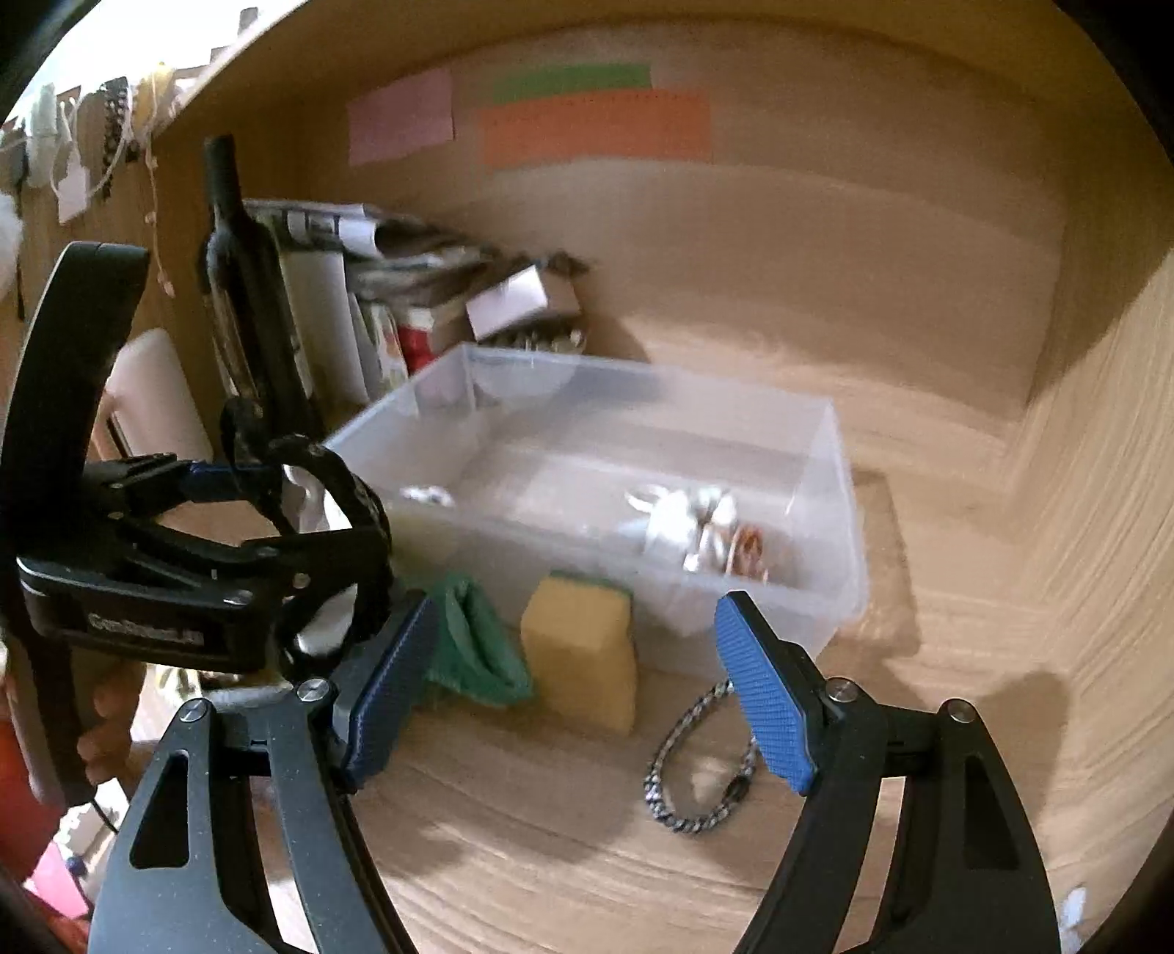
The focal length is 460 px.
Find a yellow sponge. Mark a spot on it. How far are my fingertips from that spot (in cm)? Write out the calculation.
Where the fingertips would meet: at (585, 612), depth ≈ 12.9 cm
Yellow sponge: at (577, 643), depth ≈ 13.9 cm
Forward = object depth − fingertip depth = 13.9 − 12.9 = 1.0 cm
Right of the fingertips ≈ -0.2 cm
Down from the fingertips ≈ 1.3 cm
Distance = √(forward² + right² + down²) = √(1.0² + (-0.2)² + 1.3²) = 1.7 cm
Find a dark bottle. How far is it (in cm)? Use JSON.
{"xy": [254, 326], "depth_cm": 24.6}
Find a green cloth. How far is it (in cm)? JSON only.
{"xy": [478, 660], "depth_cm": 15.2}
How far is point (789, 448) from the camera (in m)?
0.27
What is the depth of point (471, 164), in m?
0.32
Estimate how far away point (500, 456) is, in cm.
31.3
